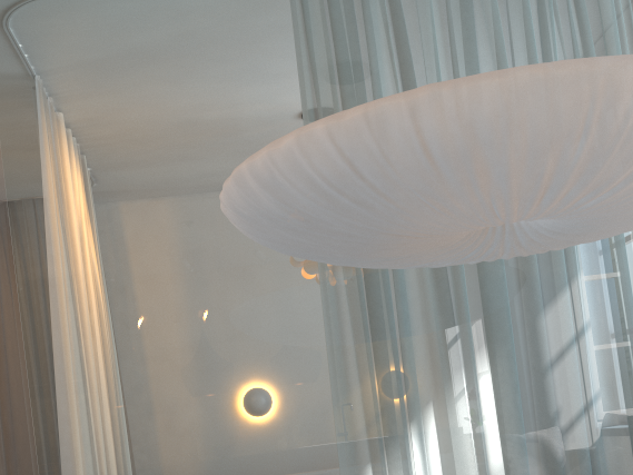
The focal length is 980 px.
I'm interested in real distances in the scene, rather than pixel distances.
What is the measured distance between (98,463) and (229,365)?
59 cm

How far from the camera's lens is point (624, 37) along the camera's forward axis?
3.99 metres

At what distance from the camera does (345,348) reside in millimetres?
3651

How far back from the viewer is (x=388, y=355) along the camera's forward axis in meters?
3.66

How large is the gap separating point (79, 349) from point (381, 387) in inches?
43.7

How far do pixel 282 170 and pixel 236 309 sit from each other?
5.07 ft

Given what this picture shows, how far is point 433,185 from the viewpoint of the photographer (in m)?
2.09

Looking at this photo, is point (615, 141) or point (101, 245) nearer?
point (615, 141)

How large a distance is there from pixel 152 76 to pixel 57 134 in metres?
0.41

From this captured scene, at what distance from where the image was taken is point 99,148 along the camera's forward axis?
147 inches

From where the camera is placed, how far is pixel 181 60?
383cm

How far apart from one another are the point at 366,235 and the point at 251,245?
54.4 inches

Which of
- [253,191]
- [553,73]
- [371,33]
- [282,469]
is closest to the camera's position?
[553,73]

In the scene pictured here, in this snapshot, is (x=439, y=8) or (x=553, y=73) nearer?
(x=553, y=73)

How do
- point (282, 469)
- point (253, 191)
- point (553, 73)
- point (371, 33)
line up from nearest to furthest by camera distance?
point (553, 73) → point (253, 191) → point (282, 469) → point (371, 33)

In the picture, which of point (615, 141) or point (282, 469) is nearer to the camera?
point (615, 141)

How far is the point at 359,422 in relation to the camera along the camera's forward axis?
3598mm

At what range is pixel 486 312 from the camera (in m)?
3.72

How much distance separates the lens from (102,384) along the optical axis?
3556 mm

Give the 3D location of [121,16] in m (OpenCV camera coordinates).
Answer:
(-0.72, -0.81, 3.84)

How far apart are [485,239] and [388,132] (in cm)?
80

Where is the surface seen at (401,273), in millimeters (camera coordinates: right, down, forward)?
(319, 135, 3726)

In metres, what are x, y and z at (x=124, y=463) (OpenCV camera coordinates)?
(-0.70, 0.81, 3.50)
